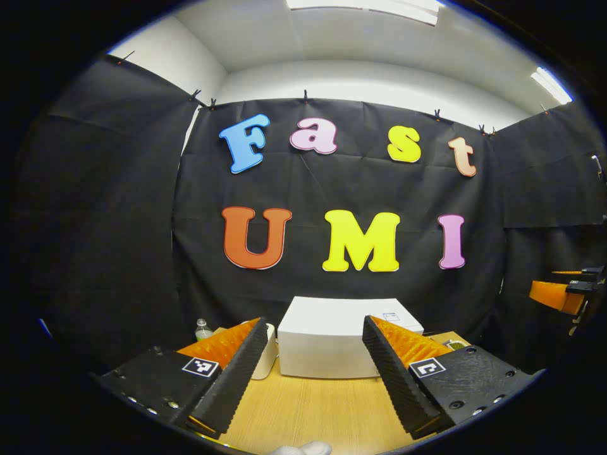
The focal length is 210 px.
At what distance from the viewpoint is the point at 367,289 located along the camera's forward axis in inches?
31.53

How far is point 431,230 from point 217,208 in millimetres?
969

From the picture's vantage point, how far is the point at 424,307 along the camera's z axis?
29.77 inches

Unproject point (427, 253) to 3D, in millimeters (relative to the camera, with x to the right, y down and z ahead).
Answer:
(551, 129, 777)

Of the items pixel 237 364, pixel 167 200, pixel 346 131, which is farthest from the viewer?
pixel 346 131

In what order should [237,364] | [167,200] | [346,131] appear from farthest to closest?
[346,131], [167,200], [237,364]

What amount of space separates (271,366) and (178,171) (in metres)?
1.000

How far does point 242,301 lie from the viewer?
0.794 metres

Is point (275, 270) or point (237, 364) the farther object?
point (275, 270)

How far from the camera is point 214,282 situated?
31.30 inches

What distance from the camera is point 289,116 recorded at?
87.3 centimetres

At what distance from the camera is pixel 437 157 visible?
82.8 cm

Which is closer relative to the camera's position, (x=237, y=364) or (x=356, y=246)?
(x=237, y=364)

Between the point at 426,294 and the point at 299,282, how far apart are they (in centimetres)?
59.3

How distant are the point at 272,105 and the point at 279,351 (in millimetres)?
1182

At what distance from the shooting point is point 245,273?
0.807m

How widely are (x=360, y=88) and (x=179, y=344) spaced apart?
185.4cm

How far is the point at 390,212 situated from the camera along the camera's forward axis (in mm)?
831

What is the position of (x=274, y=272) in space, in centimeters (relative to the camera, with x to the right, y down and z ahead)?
(-12.3, 20.8, 81.1)

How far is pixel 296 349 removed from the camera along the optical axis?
431 mm

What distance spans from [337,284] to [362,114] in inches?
37.94

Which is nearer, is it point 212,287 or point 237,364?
point 237,364

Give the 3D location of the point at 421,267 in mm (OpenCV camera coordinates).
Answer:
(522, 203, 774)
